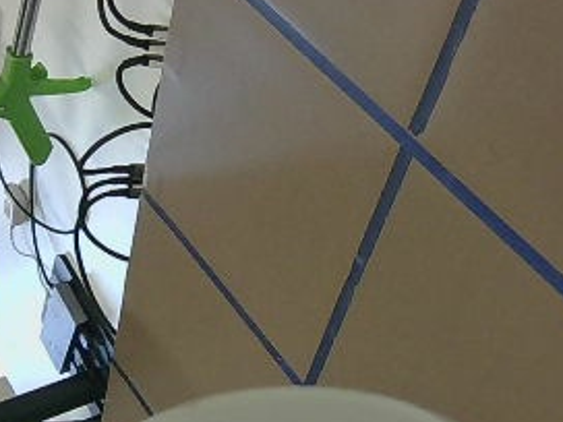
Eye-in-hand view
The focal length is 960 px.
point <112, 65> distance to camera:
96.9 cm
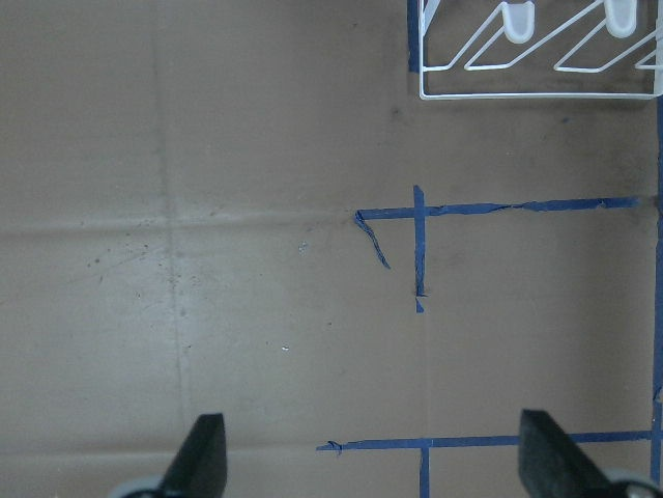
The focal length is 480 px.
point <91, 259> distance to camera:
49.3 cm
